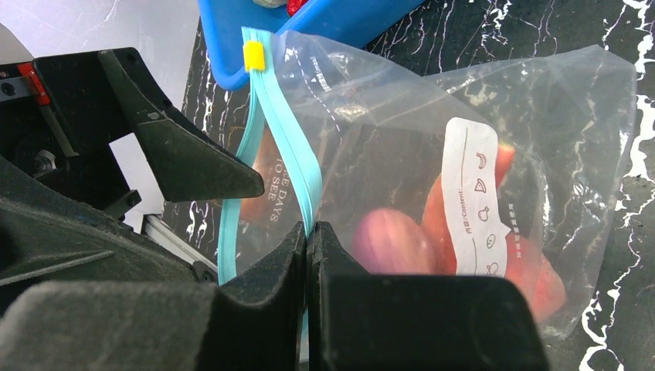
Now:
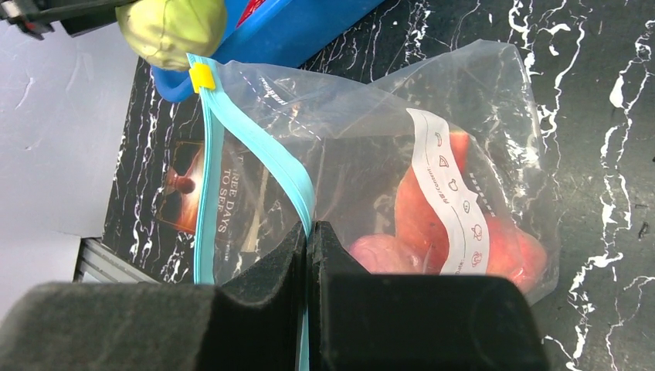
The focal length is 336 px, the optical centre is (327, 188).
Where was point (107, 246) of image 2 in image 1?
[166, 224]
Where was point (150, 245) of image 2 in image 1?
[205, 226]
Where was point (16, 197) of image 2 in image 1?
hidden
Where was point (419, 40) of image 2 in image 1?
[499, 21]
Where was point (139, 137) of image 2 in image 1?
[195, 120]
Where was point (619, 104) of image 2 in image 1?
out of view
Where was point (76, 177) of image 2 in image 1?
[138, 157]
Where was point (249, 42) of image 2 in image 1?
[309, 28]
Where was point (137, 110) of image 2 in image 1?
[193, 93]
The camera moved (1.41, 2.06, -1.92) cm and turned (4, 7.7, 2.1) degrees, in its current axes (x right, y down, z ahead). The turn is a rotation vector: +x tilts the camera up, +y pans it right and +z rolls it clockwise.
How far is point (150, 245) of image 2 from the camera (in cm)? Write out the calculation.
Match in image 1: (205, 226)
Lens distortion: small
Without the rotation = (205, 226) rotated by (-4, -7.7, -2.1) degrees = (151, 259)
Shift in y = 259 - 245 = 14 px
Pixels from centre = 259 - 188 = 71 px
Depth = (focal length × move down - pixels from centre × move ahead) / shift = (336 × 2.06 - 71 × (-1.92)) / 14 = (692.16 - (-136.32)) / 14 = 828.48 / 14 = 59.2 cm
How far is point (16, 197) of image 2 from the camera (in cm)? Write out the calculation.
Match in image 1: hidden, so can't triangulate
Depth ≈ 58.4 cm
